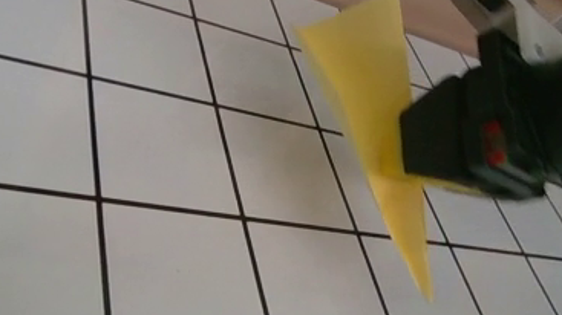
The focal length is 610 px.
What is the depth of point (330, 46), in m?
0.385
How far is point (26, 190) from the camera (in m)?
0.332
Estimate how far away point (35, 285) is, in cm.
30.0
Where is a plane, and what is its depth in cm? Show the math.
Location: (366, 95)
Opposite edges: (346, 10), (428, 257)
Span in pixels = sqrt((428 - 346)^2 + (257 - 10)^2) = 260 px
Actual span: about 16.1 cm
Depth = focal length * actual span / span in pixels = 610 * 16.1 / 260 = 37.8 cm
